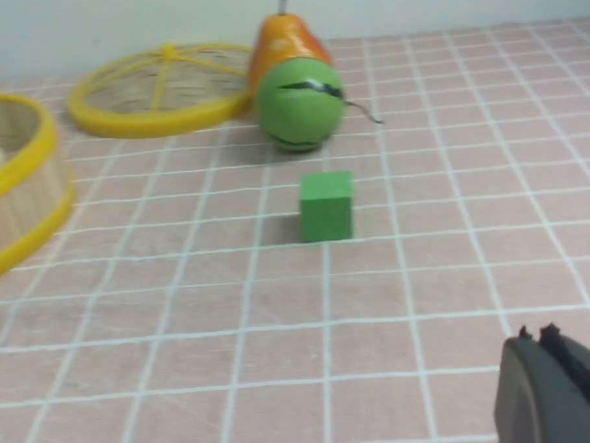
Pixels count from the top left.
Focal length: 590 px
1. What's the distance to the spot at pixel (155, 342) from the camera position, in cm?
roughly 33.7 centimetres
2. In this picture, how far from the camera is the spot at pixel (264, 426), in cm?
roughly 28.1 centimetres
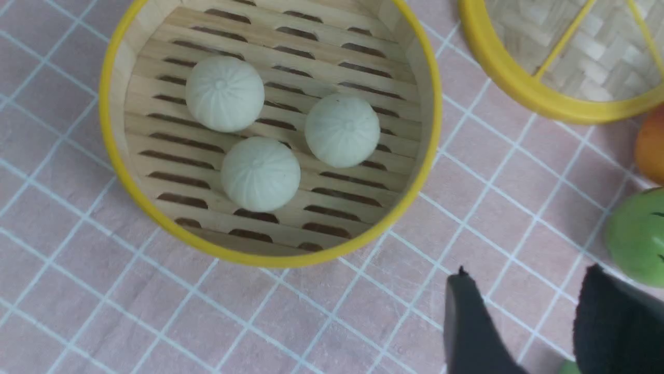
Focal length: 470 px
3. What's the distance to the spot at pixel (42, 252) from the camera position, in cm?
roughly 33.7 centimetres
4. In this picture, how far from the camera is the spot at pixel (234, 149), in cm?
roughly 30.5 centimetres
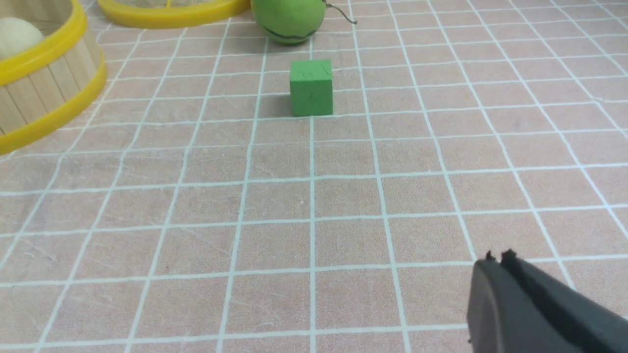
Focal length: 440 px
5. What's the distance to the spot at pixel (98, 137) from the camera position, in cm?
roughly 37.0 centimetres
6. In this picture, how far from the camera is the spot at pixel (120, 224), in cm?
roughly 29.8 centimetres
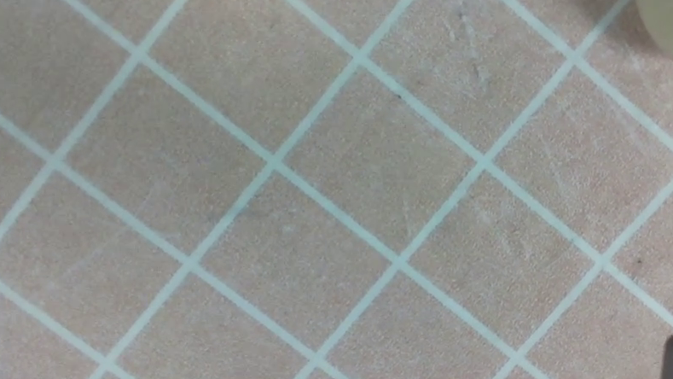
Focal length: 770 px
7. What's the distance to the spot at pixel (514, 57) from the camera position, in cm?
roughly 22.5 centimetres
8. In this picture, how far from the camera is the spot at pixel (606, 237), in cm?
roughly 23.1 centimetres
